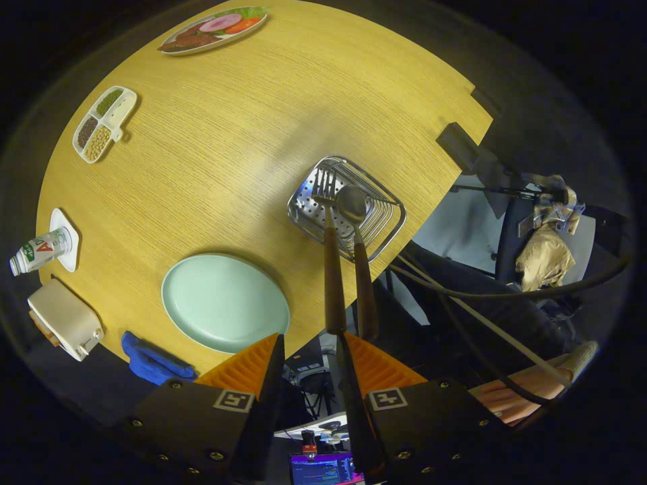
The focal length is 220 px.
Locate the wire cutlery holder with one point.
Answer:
[378,219]

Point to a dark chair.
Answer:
[513, 236]

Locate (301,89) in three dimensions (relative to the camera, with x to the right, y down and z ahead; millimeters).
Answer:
(-26, -238, 227)

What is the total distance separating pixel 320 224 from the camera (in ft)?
0.894

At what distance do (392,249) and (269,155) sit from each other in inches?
8.85

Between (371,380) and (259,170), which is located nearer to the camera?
(371,380)

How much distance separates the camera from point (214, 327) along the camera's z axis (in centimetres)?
30.5

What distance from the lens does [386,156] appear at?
268 mm

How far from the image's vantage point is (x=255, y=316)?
12.18 inches

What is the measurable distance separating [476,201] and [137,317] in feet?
5.714

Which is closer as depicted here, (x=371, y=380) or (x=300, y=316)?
(x=371, y=380)

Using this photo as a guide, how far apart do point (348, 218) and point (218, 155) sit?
193 mm

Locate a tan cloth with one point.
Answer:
(543, 259)

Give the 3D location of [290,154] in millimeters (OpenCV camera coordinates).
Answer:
(-41, -127, 256)

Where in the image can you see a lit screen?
[324,468]

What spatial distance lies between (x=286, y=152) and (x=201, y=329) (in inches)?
13.16

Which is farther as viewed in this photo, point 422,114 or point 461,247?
point 461,247

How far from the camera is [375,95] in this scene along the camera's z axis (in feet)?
0.776

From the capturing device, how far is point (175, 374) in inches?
11.33

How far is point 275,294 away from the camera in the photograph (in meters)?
0.298

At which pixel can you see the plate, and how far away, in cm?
(225, 303), 29.8 cm

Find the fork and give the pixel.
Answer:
[331, 269]

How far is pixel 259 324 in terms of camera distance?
0.313m
